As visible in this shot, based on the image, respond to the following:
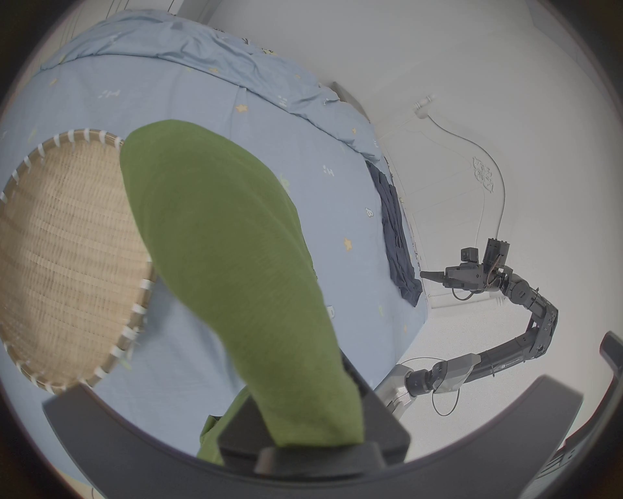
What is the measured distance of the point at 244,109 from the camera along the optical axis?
334 millimetres

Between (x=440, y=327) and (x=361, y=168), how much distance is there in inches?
38.24

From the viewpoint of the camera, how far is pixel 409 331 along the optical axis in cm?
60.9

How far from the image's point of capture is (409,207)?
3.273 feet

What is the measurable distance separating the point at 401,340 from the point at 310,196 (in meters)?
0.60

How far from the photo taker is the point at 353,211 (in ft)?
1.75

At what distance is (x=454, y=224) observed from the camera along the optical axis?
79.0cm

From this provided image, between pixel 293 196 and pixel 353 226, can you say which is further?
pixel 353 226

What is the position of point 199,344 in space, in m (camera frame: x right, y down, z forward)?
(-0.145, 0.123, 0.175)

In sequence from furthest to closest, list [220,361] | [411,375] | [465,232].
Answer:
[465,232]
[411,375]
[220,361]

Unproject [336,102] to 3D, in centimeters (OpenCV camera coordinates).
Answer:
(11.7, -68.2, 62.2)

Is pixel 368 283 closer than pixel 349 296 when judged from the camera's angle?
No

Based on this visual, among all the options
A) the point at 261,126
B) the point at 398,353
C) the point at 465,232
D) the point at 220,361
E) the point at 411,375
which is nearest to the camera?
the point at 220,361

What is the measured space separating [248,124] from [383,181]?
0.71 m

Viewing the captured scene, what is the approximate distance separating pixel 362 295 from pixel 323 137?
1.831ft

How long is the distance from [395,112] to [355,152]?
856mm

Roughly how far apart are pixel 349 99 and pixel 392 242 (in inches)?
50.84

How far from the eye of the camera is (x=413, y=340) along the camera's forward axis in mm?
624

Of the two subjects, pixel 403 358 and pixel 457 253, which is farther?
pixel 457 253

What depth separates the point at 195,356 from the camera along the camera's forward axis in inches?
6.56

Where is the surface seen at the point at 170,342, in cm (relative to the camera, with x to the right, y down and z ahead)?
(-17.3, 11.4, 15.3)

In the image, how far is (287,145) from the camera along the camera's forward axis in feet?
1.33

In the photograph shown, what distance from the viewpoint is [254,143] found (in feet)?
1.08
